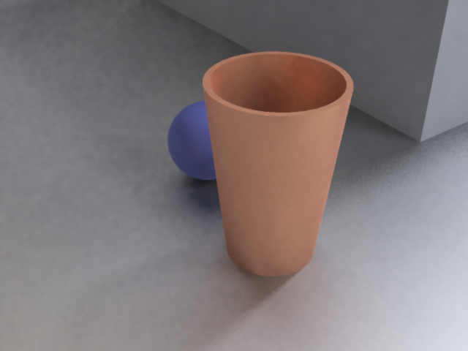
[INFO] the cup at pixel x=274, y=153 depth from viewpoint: 248 mm.
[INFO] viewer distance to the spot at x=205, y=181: 366 mm.
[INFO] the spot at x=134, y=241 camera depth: 319 mm.
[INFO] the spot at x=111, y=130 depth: 419 mm.
